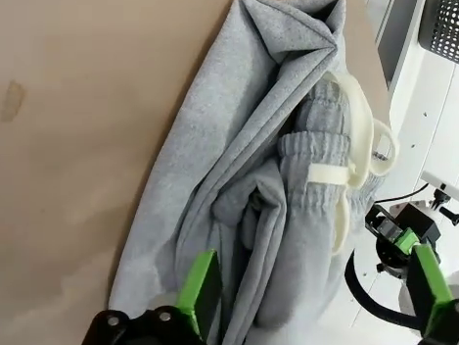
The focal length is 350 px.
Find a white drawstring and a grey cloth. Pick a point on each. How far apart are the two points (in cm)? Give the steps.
White drawstring: at (368, 130), depth: about 18.7 cm
Grey cloth: at (228, 189), depth: about 18.1 cm
Difference in the image plane: about 8.0 cm
Depth difference = 18.7 - 18.1 = 0.6 cm
Distance = sqrt(difference in the image plane^2 + depth difference^2) = sqrt(8.0^2 + 0.6^2) = 8.0 cm
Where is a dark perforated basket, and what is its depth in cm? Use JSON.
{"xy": [457, 20], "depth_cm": 84.2}
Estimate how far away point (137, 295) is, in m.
0.16
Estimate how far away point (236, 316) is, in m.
0.17
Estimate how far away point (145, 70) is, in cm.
12.6
